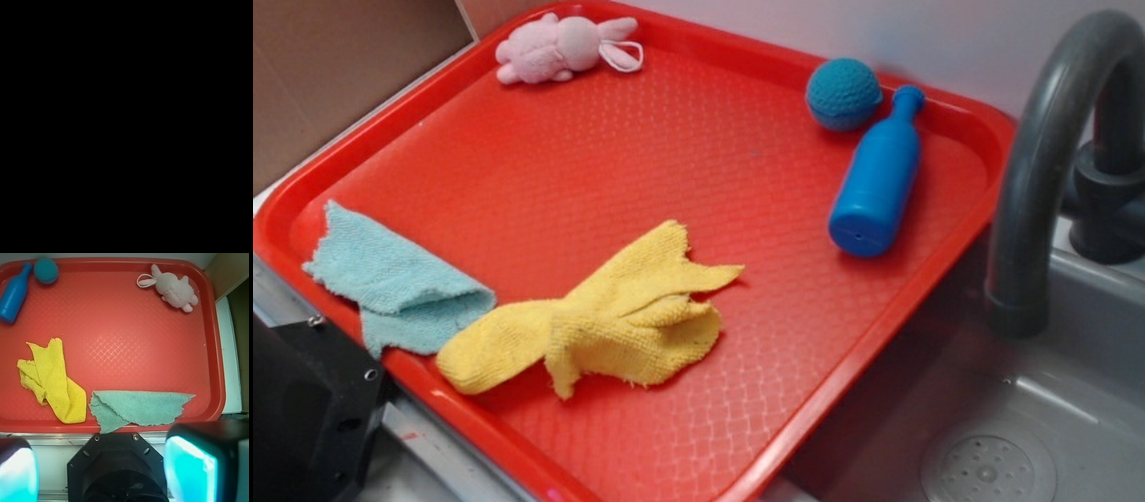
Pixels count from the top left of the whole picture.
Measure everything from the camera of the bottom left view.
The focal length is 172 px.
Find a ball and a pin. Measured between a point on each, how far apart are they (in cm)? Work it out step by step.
Ball: pixel (46, 271), depth ≈ 29.6 cm
Pin: pixel (13, 294), depth ≈ 29.4 cm
Offset across the image ≈ 7.3 cm
Depth offset = 29.6 − 29.4 = 0.2 cm
Distance = √(offset across the image² + depth offset²) = √(7.3² + 0.2²) = 7.3 cm
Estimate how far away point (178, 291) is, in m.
0.30
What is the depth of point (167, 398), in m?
0.29
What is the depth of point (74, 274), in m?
0.32
